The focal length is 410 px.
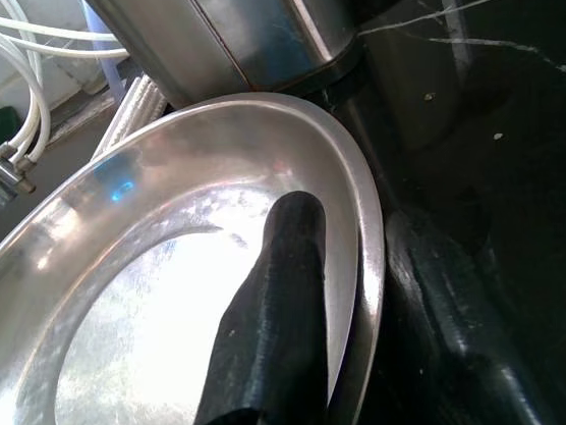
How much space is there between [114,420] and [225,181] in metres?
0.10

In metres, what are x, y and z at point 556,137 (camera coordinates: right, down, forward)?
(0.084, -0.023, 0.121)

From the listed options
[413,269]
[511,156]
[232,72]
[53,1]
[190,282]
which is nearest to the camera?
[413,269]

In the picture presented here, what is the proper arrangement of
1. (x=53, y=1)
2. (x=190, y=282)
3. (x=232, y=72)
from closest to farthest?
(x=190, y=282)
(x=232, y=72)
(x=53, y=1)

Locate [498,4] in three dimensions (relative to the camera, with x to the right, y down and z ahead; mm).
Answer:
(97, -93, 176)

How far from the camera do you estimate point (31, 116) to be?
0.997 ft

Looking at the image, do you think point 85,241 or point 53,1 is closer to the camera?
point 85,241

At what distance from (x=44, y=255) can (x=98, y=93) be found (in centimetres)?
25.7

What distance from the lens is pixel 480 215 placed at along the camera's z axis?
0.389ft

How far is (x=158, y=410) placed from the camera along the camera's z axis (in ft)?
0.42

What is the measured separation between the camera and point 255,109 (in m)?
0.17

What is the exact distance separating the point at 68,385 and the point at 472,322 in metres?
0.16

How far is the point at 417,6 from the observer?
0.21 m

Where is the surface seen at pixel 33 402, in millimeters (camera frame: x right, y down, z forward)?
(-100, 76, 165)

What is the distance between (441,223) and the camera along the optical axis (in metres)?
0.12

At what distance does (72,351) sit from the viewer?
17.3 centimetres

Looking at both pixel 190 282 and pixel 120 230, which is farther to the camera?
pixel 120 230

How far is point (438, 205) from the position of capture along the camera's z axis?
0.13 meters

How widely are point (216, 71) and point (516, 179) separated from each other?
13.9cm

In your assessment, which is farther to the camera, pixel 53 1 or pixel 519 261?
pixel 53 1

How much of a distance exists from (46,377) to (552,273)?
189 millimetres

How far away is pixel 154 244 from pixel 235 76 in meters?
0.09

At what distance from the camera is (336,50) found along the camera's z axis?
200 millimetres
